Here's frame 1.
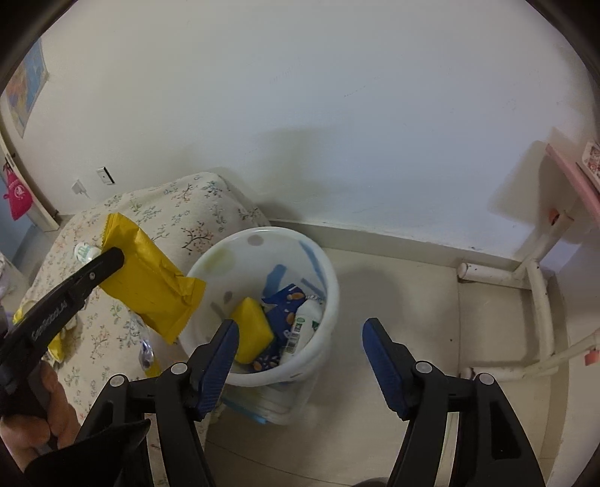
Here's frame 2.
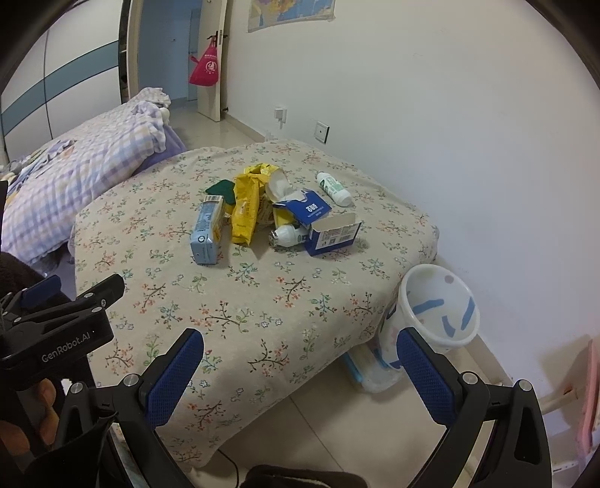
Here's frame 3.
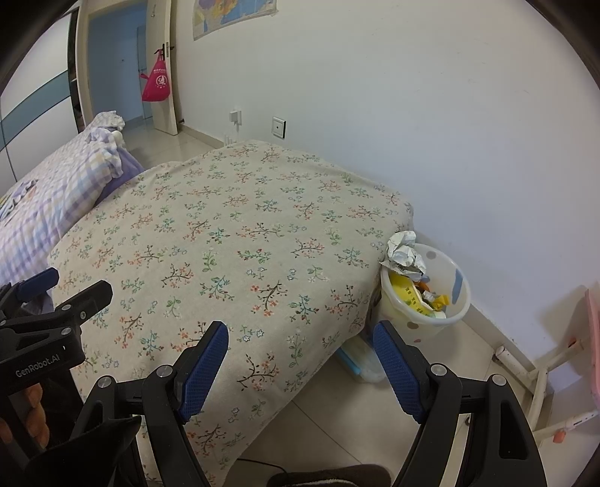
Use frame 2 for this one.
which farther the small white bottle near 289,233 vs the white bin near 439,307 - The white bin
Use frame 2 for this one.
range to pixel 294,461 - 15.4 inches
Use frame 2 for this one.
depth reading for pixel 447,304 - 17.5 inches
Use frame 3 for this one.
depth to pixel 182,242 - 14.4 inches
